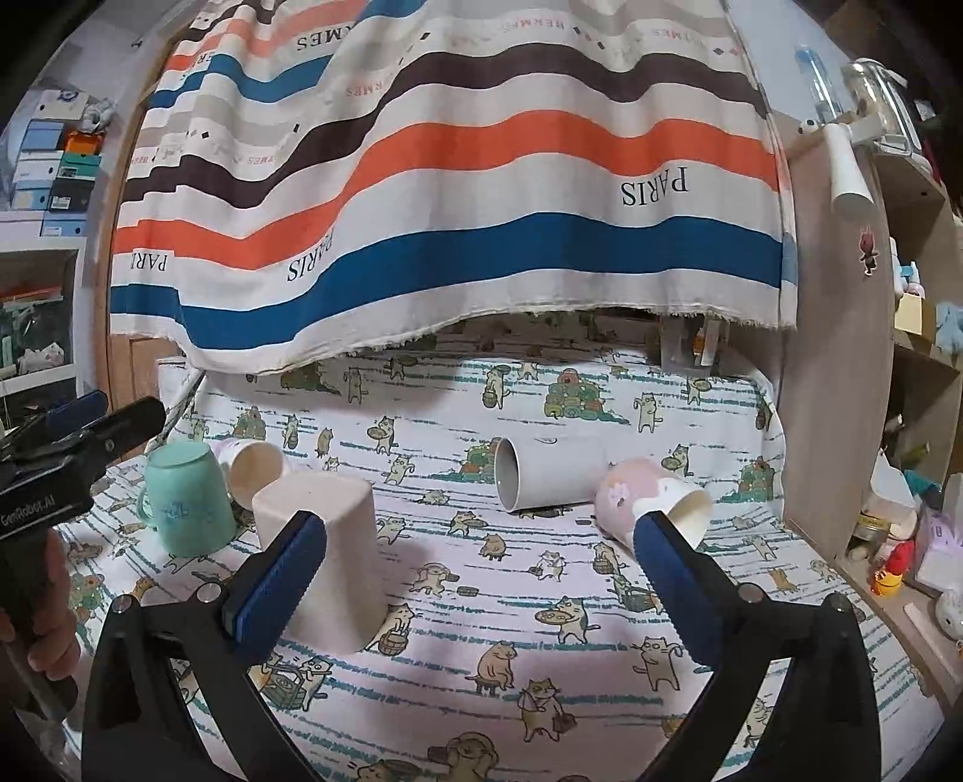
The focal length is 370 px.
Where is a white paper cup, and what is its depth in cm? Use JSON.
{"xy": [536, 471], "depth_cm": 36.3}
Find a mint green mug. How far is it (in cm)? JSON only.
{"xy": [182, 500], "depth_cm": 23.4}
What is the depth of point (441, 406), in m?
0.481
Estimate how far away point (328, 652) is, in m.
0.182
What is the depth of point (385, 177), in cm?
34.5
